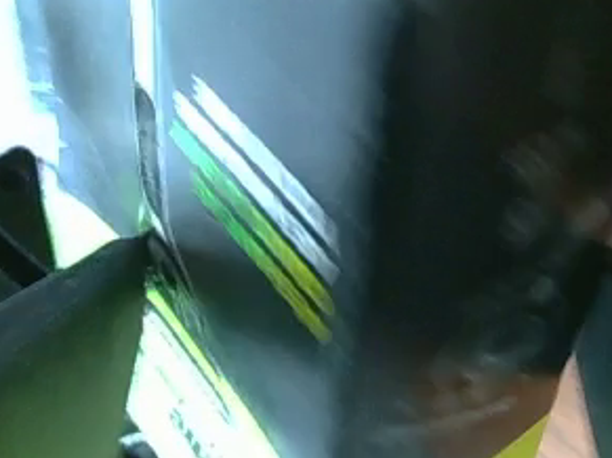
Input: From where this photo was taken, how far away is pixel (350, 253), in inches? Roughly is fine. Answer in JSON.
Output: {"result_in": 4}
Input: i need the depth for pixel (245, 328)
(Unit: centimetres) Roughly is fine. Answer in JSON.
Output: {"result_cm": 12}
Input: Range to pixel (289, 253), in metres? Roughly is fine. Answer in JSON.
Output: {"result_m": 0.11}
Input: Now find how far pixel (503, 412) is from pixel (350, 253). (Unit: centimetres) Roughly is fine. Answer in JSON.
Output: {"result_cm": 5}
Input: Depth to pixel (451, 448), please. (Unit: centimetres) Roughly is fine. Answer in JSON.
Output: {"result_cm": 13}
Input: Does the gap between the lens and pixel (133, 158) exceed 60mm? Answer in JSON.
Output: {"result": true}
